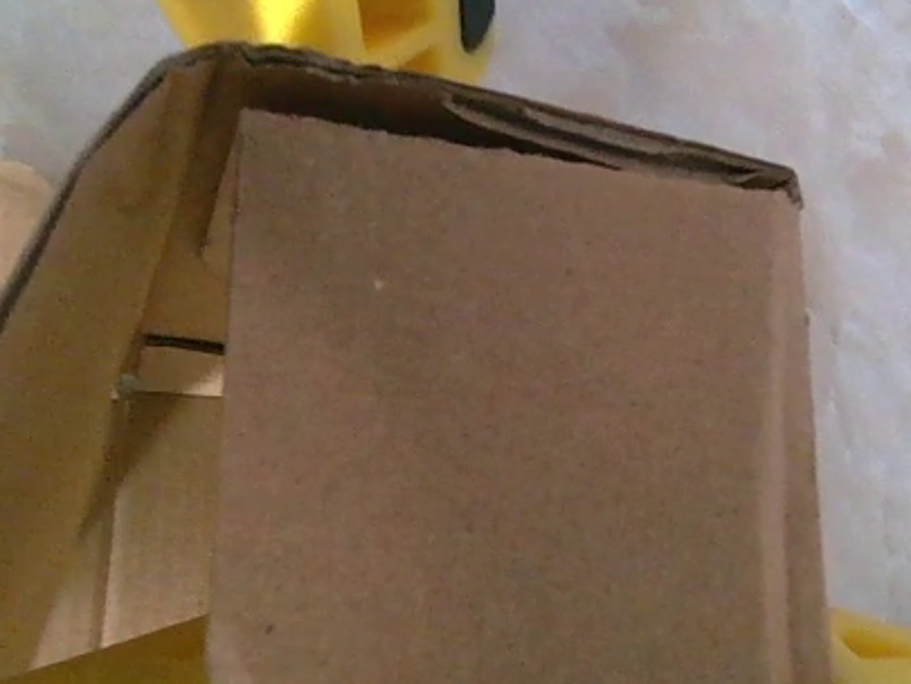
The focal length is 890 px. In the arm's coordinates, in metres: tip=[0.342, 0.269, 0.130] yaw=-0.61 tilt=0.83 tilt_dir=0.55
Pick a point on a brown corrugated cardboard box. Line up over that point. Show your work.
Brown corrugated cardboard box: at (475, 498)
Going straight down, the gripper lands at: (530, 645)
Gap right in the picture ≈ -0.019 m
Gap up in the picture ≈ 0.013 m
Picture right, in the arm's axes = (cos(yaw), sin(yaw)) = (cos(-0.61), sin(-0.61)) = (0.820, -0.573)
Picture up, in the arm's axes = (-sin(yaw), cos(yaw)) = (0.573, 0.820)
Move = gap right · picture right + gap up · picture up = -0.019 · (0.820, -0.573) + 0.013 · (0.573, 0.820) = (-0.008, 0.022) m
Goal = tip + move = (0.342, 0.269) + (-0.008, 0.022) = (0.334, 0.291) m
Length of the move = √((-0.008)² + 0.022²) = 0.023 m
Lined up before moving (within 0.02 m)? 0.023 ≥ 0.02, so no
